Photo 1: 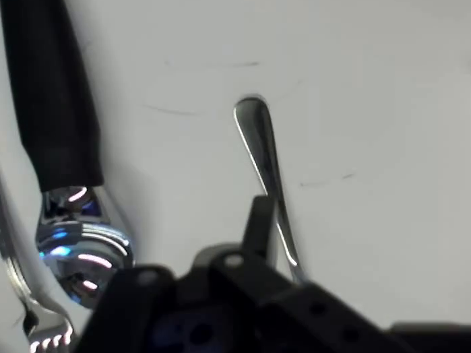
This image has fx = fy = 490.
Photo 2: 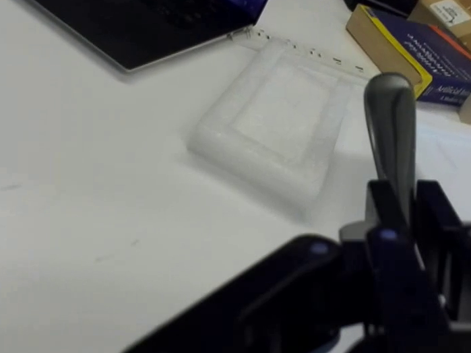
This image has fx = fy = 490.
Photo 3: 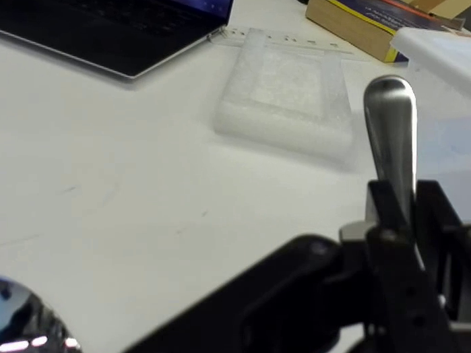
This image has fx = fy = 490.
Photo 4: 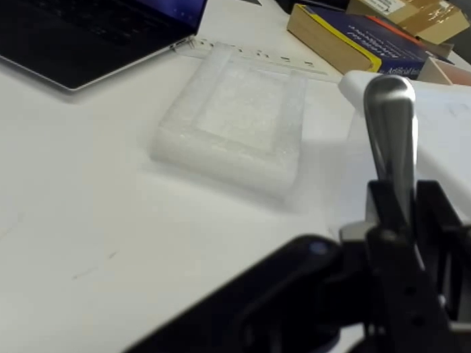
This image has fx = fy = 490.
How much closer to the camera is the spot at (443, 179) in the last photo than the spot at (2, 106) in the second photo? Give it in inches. 4.4 inches.
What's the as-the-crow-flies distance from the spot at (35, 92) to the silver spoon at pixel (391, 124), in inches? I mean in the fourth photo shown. 13.5 inches.
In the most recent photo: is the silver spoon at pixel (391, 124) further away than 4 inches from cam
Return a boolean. True
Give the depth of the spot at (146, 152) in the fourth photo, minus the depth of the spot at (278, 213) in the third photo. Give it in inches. 2.7 inches.
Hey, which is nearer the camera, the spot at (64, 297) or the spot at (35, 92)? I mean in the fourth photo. The spot at (64, 297).
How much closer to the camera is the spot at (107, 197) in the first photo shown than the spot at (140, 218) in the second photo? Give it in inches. 3.2 inches.
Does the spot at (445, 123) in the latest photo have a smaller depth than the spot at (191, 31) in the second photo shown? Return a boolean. True
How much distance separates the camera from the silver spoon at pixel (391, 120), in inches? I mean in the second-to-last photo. 6.7 inches.
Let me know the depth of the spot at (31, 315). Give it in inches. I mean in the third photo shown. 8.0 inches.
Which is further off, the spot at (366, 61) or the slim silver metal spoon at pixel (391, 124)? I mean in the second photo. The spot at (366, 61).
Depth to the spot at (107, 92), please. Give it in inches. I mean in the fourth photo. 18.4 inches.
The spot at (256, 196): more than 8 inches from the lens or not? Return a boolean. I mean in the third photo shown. True
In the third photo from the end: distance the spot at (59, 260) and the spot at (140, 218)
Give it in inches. 2.4 inches.
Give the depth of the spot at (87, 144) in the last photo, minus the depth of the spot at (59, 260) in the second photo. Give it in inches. 3.4 inches.
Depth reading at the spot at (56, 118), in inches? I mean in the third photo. 15.1 inches.
